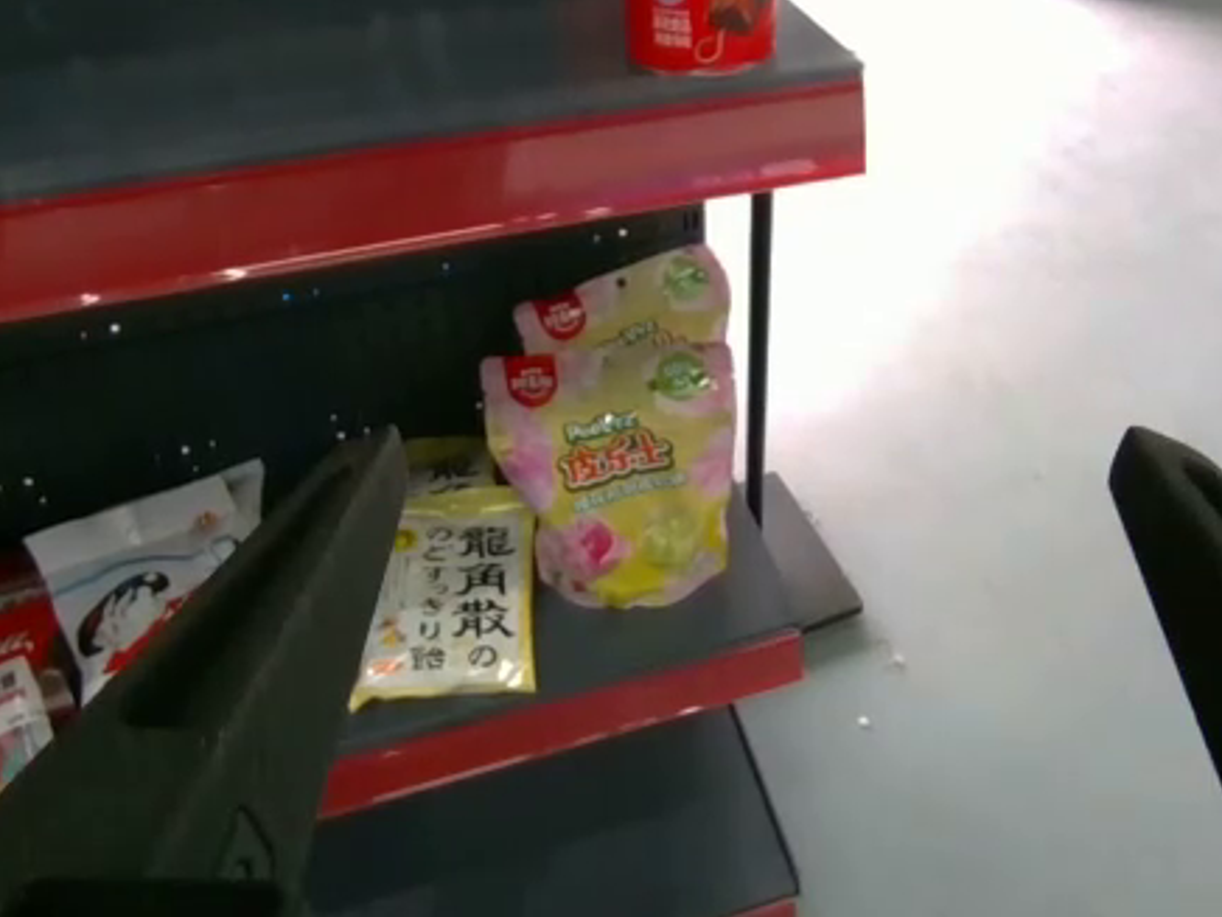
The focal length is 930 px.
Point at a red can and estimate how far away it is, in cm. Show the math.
Position in the image: (676, 40)
Edge pixels: (629, 29), (774, 29)
Size in pixels = 774 - 629 = 145 px
Physical size ≈ 6.1 cm
Distance = focal length * physical size / size in pixels = 930 * 6.1 / 145 = 39.1 cm
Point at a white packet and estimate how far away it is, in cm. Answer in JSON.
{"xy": [121, 562], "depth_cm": 69.8}
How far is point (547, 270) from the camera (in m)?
0.791
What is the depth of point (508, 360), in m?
0.629
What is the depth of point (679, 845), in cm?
101.1
